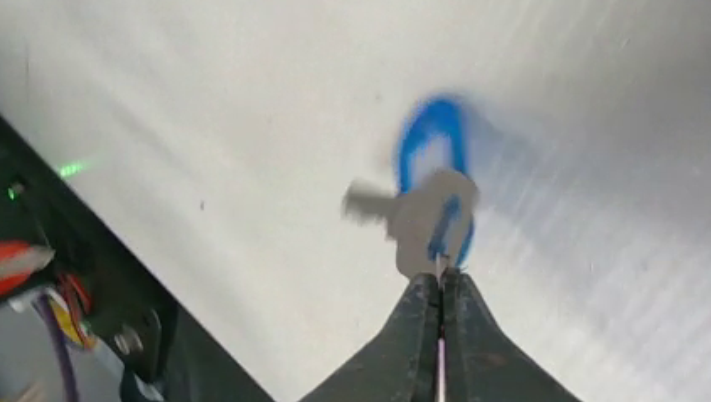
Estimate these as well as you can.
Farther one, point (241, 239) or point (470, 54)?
point (241, 239)
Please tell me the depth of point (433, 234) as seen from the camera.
0.159 m
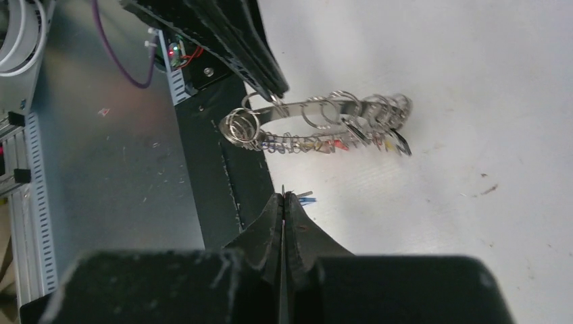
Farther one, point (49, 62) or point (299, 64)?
point (49, 62)
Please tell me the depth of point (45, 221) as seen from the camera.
0.555 m
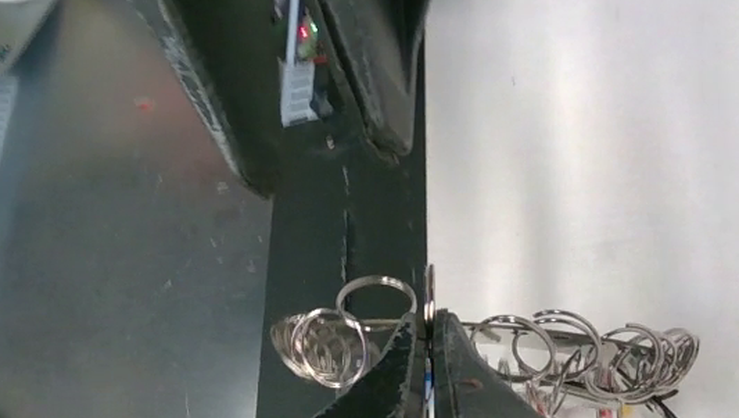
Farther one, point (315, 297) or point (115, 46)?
point (115, 46)
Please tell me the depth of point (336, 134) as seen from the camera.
0.481 m
